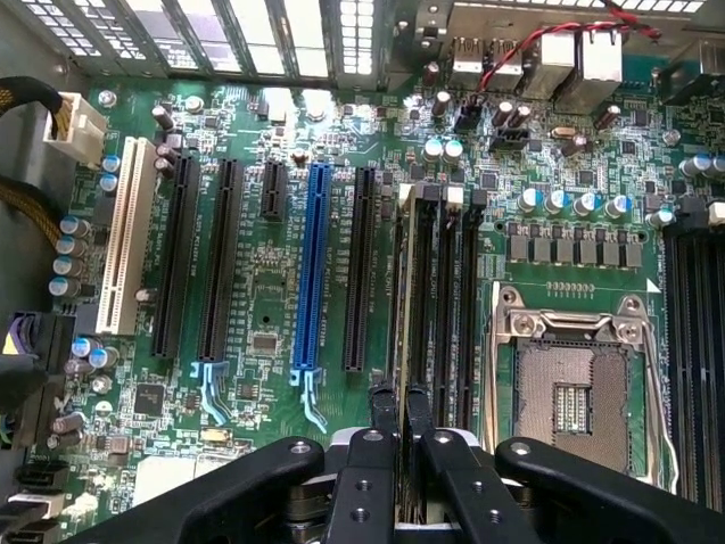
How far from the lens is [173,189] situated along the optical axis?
19.8 centimetres

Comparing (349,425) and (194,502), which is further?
(349,425)

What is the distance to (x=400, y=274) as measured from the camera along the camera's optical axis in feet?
0.659

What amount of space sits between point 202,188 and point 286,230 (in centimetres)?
4.4

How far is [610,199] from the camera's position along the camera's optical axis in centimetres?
20.9

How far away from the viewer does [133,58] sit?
205mm

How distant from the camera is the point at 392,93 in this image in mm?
217

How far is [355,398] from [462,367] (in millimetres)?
48

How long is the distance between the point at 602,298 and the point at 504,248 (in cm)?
4.9

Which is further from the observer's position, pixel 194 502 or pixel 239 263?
pixel 239 263

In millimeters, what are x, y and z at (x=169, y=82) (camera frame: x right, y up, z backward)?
(-94, 92, -216)

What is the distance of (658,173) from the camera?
8.35 inches

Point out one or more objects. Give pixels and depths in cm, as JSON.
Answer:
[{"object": "square metal-framed processor socket", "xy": [567, 386], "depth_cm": 19.3}]

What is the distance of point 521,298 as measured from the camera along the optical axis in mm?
201

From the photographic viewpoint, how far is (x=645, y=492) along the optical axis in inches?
3.34

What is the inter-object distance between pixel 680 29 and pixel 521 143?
7.9cm

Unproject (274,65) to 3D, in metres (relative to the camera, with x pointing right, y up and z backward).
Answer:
(-0.040, 0.095, -0.205)
